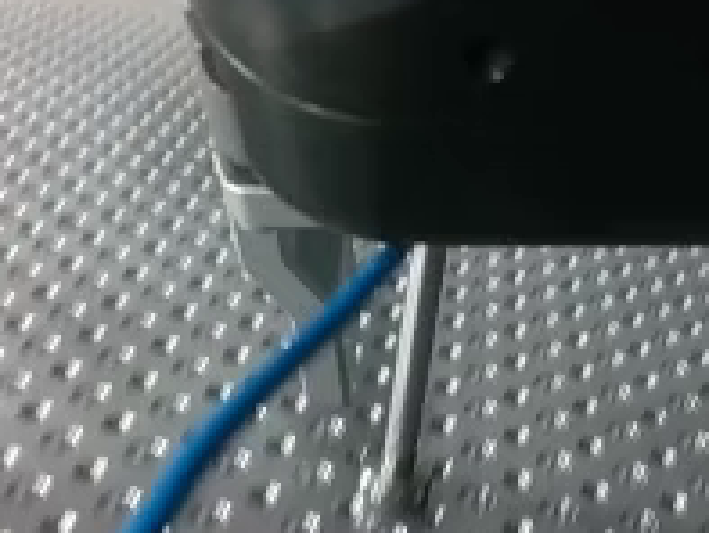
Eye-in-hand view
At what distance from the camera does the thin post at (412, 361) appear? Answer: The distance between the lens and the thin post at (412, 361) is 244 mm.
If I'm looking through this camera, how far away is point (124, 131)? Answer: By my estimate, point (124, 131) is 466 mm from the camera.
point (116, 189) or point (365, 401) nearer to camera Answer: Checking point (116, 189) against point (365, 401), the one with less depth is point (365, 401).
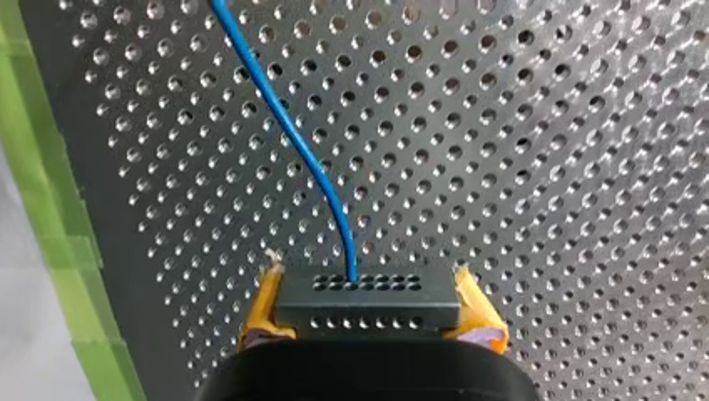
At what distance from the camera does the black connector at (368, 304) appear? Answer: The distance between the lens and the black connector at (368, 304) is 108 mm.
If I'm looking through this camera, how far away is point (474, 49)? Answer: By my estimate, point (474, 49) is 279 mm from the camera.
point (92, 289) or the perforated table at (542, 167) nearer to camera Answer: Checking point (92, 289) against the perforated table at (542, 167), the one with less depth is the perforated table at (542, 167).
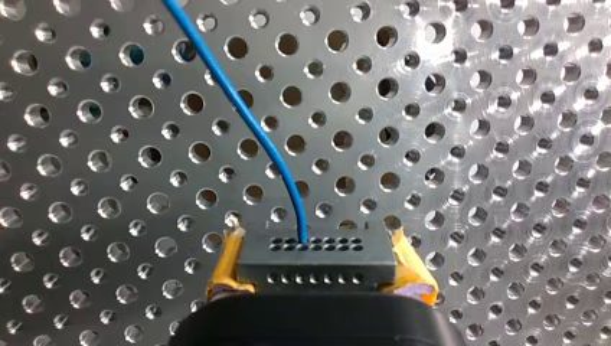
At what distance from the camera does point (385, 183) appear? Answer: The distance between the lens and point (385, 183) is 199 mm.
If I'm looking through this camera, how far away is the dark connector at (317, 263)? Answer: By my estimate, the dark connector at (317, 263) is 108 mm from the camera.
